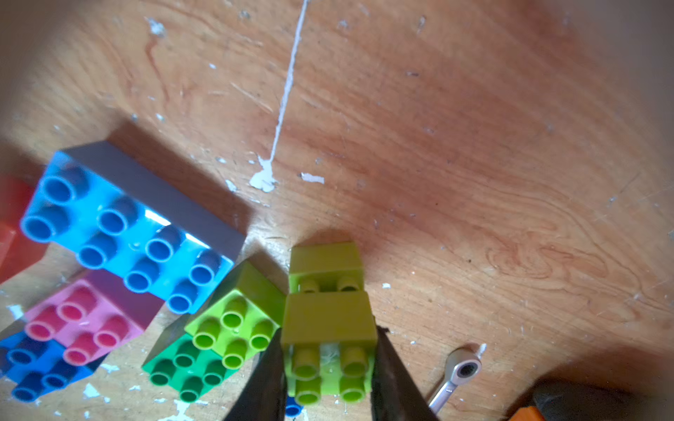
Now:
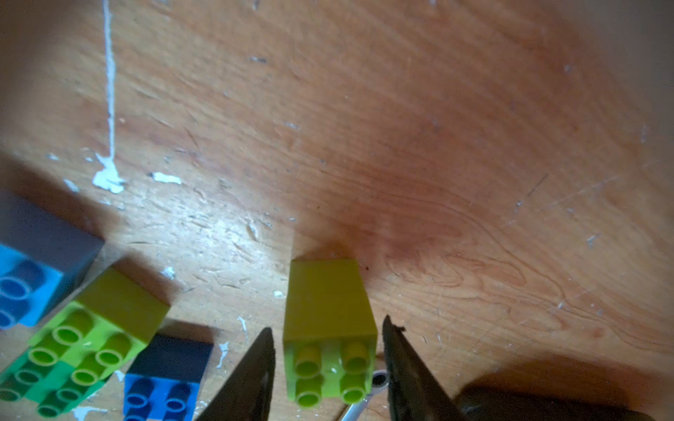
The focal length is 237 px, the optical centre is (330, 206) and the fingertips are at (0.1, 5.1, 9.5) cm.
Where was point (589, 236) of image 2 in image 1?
[671, 230]
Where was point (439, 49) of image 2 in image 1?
[563, 63]
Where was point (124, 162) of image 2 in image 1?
[280, 164]
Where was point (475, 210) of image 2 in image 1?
[573, 205]
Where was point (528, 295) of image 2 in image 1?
[609, 286]
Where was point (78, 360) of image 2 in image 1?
[224, 347]
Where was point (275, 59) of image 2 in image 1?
[426, 74]
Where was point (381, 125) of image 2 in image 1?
[504, 130]
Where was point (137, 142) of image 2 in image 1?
[296, 146]
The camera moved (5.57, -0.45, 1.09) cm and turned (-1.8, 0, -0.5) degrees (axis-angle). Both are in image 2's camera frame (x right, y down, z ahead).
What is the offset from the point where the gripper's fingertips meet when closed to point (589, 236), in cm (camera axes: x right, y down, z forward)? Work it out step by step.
Same point in image 1: (671, 230)
Lens distortion: small
Without the rotation = (671, 230) rotated by (1.8, 0, 0.5) degrees = (670, 225)
Disparity in x = 670 − 589 = 81 px
Pixels from centre = 670 − 330 = 340 px
Depth = (focal length × move right − pixels from centre × move ahead) ÷ disparity = (237 × 5.57 − 340 × 1.09) ÷ 81 = (1320.09 − 370.6) ÷ 81 = 949.49 ÷ 81 = 11.7 cm
Right of the camera = (x − centre x) × depth ÷ focal length = (589 − 330) × 11.7 ÷ 237 = 12.8 cm
Down from the camera = (y − centre y) × depth ÷ focal length = (236 − 206) × 11.7 ÷ 237 = 1.5 cm
Offset = (right, down, depth) − fingertips = (12.8, 1.5, 11.7) − (0.1, 5.1, 9.5) = (12.7, -3.6, 2.2) cm
Is that point where the fingertips would close? no
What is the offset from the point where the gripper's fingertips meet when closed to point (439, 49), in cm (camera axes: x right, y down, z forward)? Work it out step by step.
Same point in image 1: (563, 63)
Lens distortion: small
Without the rotation = (563, 63) rotated by (1.8, 0, 0.5) degrees = (569, 55)
Disparity in x = 569 − 439 = 130 px
Pixels from centre = 569 − 330 = 239 px
Depth = (focal length × move right − pixels from centre × move ahead) ÷ disparity = (237 × 5.57 − 239 × 1.09) ÷ 130 = (1320.09 − 260.51) ÷ 130 = 1059.58 ÷ 130 = 8.2 cm
Right of the camera ≈ 3.8 cm
Down from the camera ≈ -5.1 cm
Offset = (right, down, depth) − fingertips = (3.8, -5.1, 8.2) − (0.1, 5.1, 9.5) = (3.7, -10.2, -1.3) cm
Is that point where the fingertips would close? no
